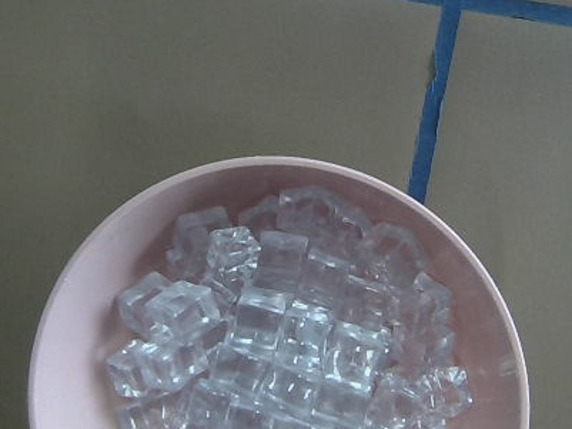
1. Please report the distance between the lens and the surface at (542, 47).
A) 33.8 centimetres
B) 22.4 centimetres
A) 33.8 centimetres
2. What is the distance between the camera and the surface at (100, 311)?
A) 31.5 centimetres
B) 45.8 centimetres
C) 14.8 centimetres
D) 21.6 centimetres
A) 31.5 centimetres
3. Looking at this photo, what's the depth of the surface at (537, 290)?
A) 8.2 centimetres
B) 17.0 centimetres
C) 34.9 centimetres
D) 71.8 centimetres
C) 34.9 centimetres
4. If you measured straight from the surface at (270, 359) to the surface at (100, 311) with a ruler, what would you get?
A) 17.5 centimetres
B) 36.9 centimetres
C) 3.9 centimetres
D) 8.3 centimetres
D) 8.3 centimetres
